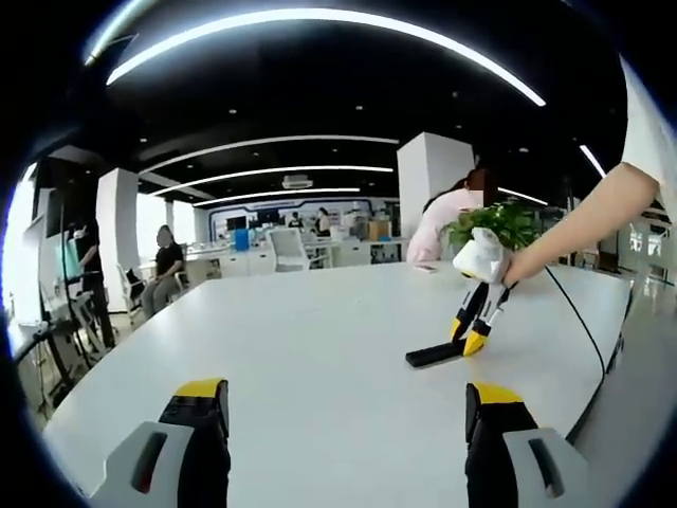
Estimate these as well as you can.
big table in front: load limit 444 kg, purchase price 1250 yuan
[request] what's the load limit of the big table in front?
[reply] 444 kg
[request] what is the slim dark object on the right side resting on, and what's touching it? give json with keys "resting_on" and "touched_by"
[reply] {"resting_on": "white table", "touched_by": "gripper with yellow tips"}
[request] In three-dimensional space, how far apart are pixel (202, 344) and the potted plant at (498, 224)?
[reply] About 0.9 meters.
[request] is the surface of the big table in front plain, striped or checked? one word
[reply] plain
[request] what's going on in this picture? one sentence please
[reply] a wide fisheye view of an open office with a big white table, where someone's arm is using a hand-held gripper with yellow tips on a slim black object while other people sit or stand in the background.
